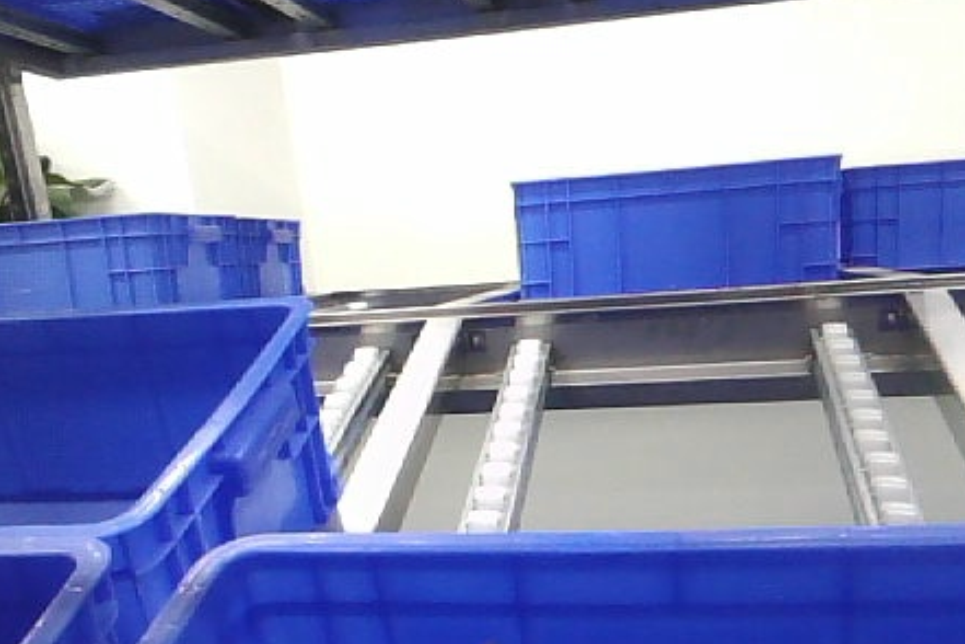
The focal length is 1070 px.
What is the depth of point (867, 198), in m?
1.555
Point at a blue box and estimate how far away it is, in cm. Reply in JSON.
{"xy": [114, 259], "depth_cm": 155.0}
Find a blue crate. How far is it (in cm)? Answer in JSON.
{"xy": [747, 224], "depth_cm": 135.5}
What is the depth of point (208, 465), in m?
0.593
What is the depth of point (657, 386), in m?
1.065
